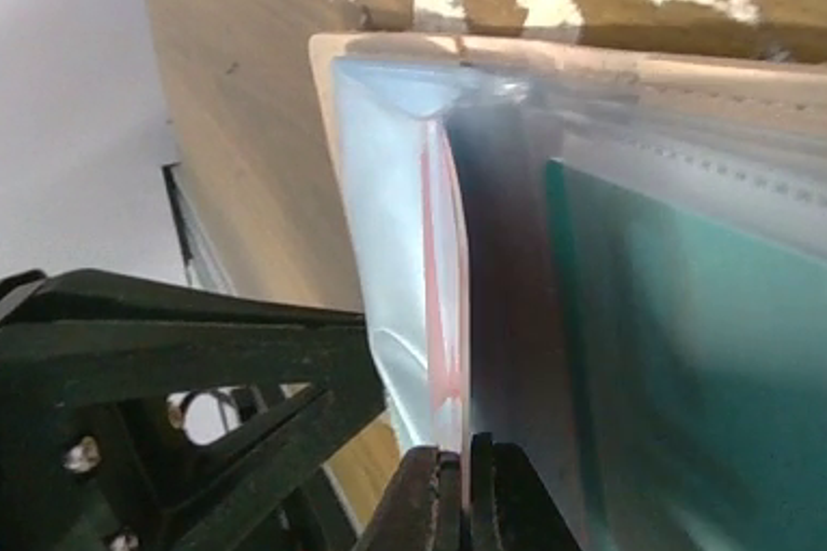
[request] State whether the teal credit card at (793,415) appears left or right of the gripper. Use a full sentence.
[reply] Compared with the jaws, the teal credit card at (793,415) is off to the right.
